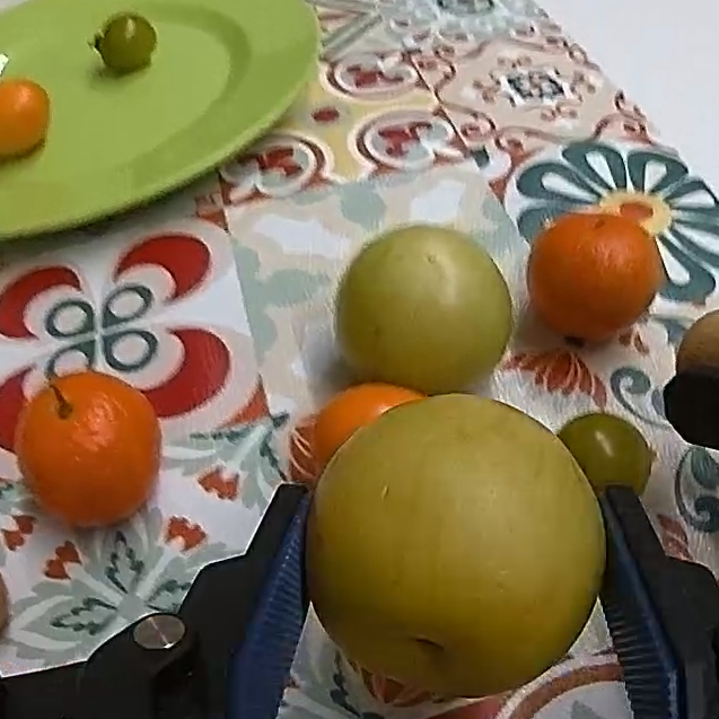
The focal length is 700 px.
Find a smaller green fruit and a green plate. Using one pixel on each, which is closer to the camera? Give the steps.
Smaller green fruit: at (608, 446), depth ≈ 17.0 cm
Green plate: at (238, 44), depth ≈ 29.8 cm
Depths: 17.0 < 29.8
Closer to the camera: smaller green fruit
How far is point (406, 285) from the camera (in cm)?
17.3
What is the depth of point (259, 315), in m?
0.214
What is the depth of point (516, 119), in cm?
29.0
